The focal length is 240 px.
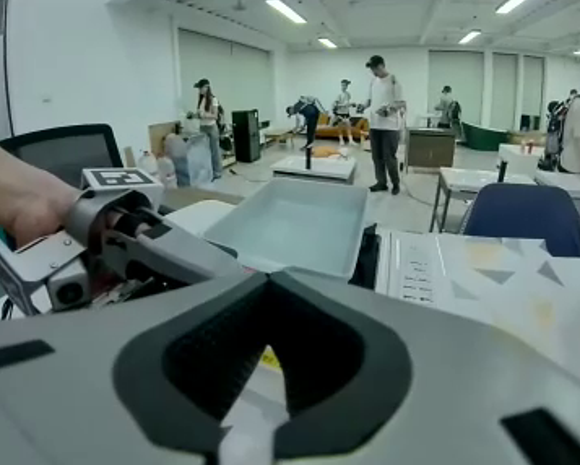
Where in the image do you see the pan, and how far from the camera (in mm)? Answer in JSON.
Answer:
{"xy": [294, 225], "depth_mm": 352}

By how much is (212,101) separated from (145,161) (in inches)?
52.23

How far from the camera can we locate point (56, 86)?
163.3cm

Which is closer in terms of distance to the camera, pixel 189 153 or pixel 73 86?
pixel 73 86

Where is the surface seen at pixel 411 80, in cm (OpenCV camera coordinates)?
(291.6, -327.7, 460.2)

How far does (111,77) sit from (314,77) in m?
4.449

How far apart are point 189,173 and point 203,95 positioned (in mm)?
1193

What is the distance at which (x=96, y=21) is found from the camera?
1.632 metres

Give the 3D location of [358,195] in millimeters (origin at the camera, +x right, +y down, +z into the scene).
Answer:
(101, -51, 358)

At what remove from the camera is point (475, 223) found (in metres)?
0.544

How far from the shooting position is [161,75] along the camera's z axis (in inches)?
108.34

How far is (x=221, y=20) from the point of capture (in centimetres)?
323.6

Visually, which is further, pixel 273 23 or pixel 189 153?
pixel 273 23

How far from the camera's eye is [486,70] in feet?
12.828

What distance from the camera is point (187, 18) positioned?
265.7 cm

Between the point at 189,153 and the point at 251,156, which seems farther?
the point at 251,156

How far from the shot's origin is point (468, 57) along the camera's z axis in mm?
3943

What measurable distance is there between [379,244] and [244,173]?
3.810 m
